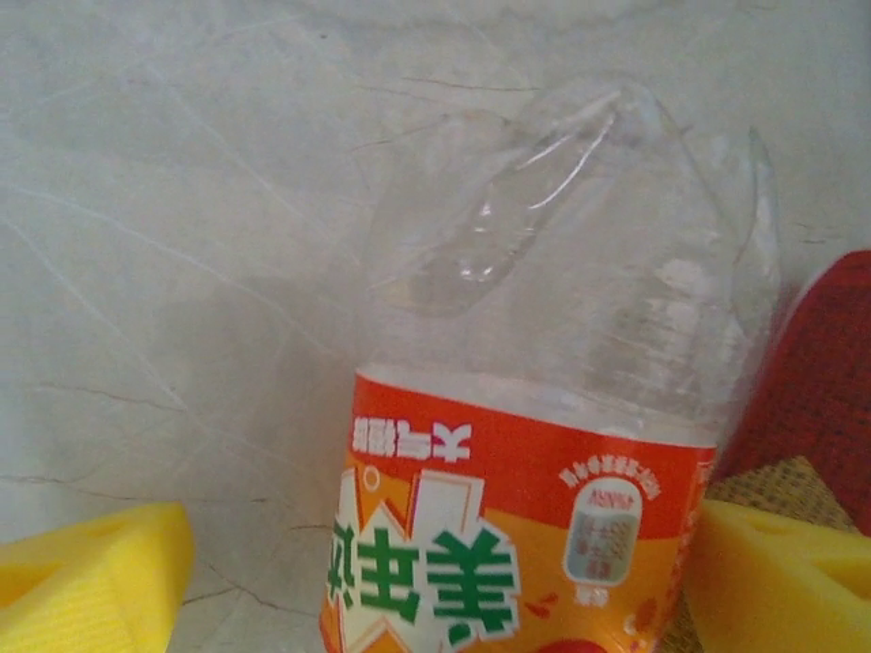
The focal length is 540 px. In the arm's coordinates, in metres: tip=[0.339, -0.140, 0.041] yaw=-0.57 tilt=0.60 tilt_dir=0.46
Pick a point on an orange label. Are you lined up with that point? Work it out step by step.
Orange label: at (494, 531)
Where the gripper would land, going straight down: (432, 530)
Offset right in the image ≈ -0.001 m
Offset up in the image ≈ 0.007 m
Image right, in the arm's axes = (cos(yaw), sin(yaw)) = (cos(-0.57), sin(-0.57)) = (0.842, -0.540)
Image up, in the arm's axes = (-sin(yaw), cos(yaw)) = (0.540, 0.842)
Move = offset right × image right + offset up × image up = -0.001 × (0.842, -0.540) + 0.007 × (0.540, 0.842) = (0.003, 0.006) m
Target = tip + move = (0.339, -0.140) + (0.003, 0.006) = (0.342, -0.134) m
Length of the move = √(0.003² + 0.006²) = 0.007 m
Lined up (within 0.02 m)? 0.007 < 0.02, so yes
